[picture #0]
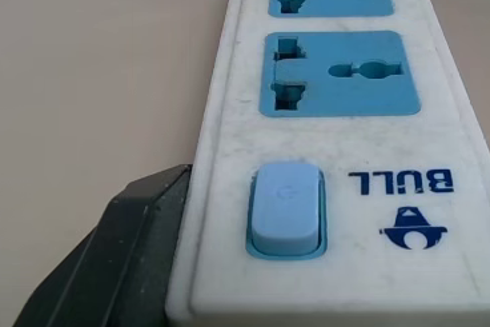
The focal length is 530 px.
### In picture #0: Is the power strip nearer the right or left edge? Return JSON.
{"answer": "right"}

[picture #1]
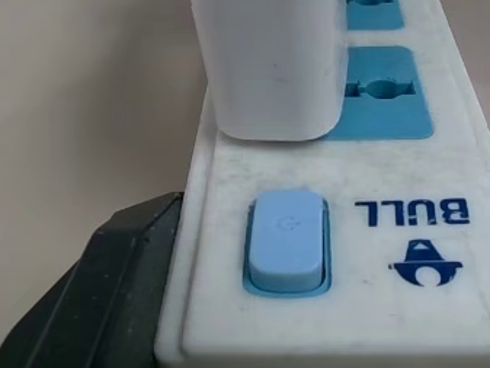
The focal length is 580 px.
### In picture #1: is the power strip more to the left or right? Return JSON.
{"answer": "right"}

